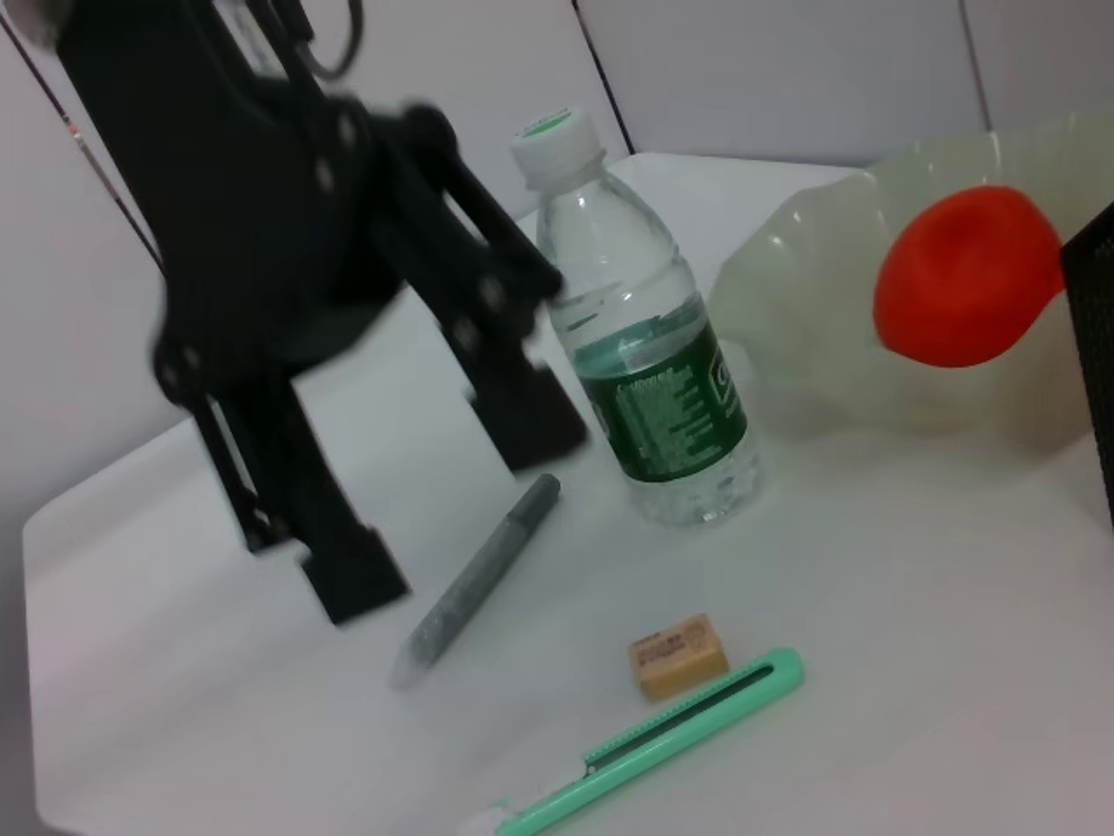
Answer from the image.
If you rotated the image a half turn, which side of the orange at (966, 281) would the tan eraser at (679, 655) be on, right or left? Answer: right
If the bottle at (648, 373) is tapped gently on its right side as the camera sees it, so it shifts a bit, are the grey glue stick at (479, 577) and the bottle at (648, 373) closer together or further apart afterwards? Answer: closer together
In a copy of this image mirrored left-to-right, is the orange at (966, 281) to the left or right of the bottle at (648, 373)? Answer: left
